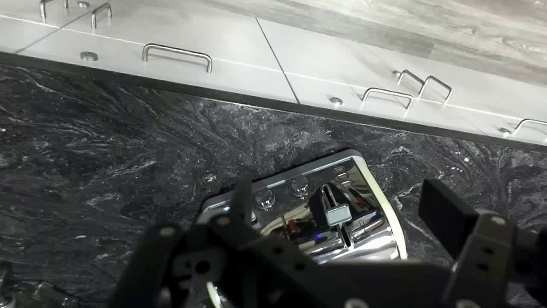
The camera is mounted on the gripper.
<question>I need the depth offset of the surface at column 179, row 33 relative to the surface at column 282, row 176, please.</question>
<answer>about -8.1 centimetres</answer>
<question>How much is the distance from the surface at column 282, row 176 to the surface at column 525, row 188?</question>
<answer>about 53.7 centimetres</answer>
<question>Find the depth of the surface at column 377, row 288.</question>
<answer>about 8.4 centimetres</answer>
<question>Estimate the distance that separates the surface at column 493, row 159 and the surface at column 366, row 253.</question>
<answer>about 36.3 centimetres</answer>
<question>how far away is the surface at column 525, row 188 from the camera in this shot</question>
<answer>about 66.0 centimetres</answer>
